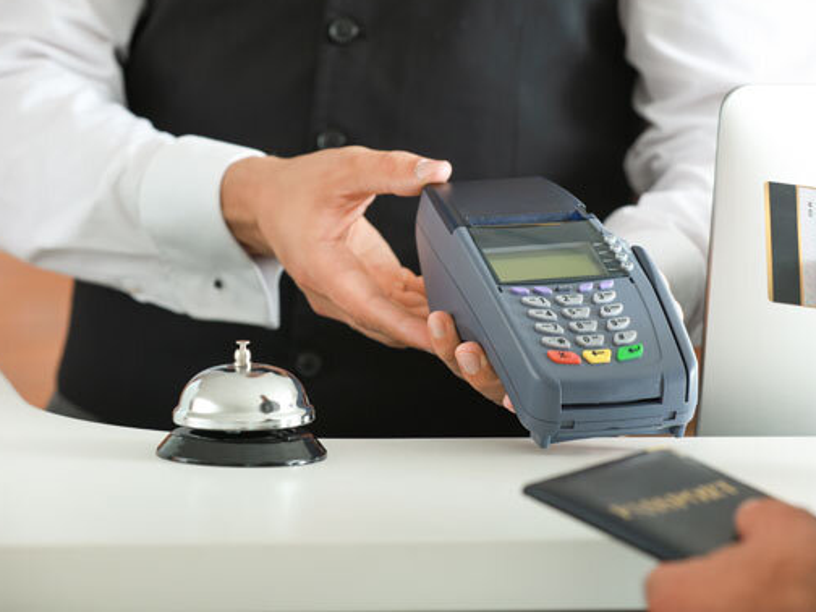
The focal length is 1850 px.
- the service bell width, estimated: 2.8 in
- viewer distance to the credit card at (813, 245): 39.4 in
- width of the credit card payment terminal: 3.6 in
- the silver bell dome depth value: 36.4 in
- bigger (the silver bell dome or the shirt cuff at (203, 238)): the shirt cuff
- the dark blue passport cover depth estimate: 32.2 in
